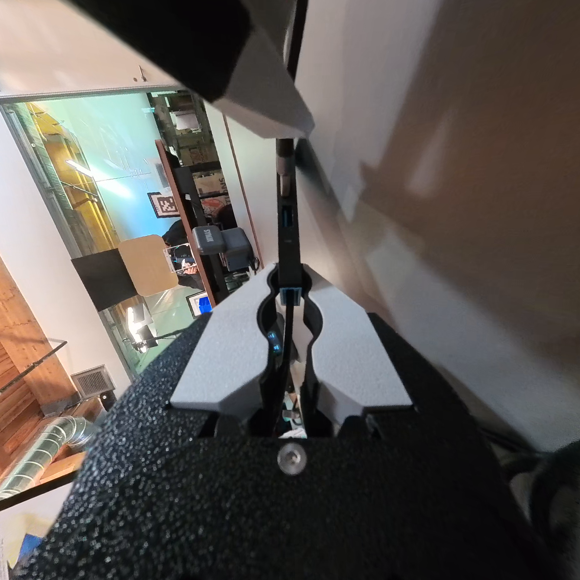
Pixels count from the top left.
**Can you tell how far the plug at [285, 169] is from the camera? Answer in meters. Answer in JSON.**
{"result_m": 0.116}

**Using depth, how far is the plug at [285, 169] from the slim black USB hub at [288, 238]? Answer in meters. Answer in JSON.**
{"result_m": 0.033}

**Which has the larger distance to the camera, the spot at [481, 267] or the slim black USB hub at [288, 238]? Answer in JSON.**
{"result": "slim black USB hub at [288, 238]"}

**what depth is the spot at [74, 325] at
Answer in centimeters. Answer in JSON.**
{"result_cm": 323.7}

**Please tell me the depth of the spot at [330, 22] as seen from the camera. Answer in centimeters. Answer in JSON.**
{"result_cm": 10.0}

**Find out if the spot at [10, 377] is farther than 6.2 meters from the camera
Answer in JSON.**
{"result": false}

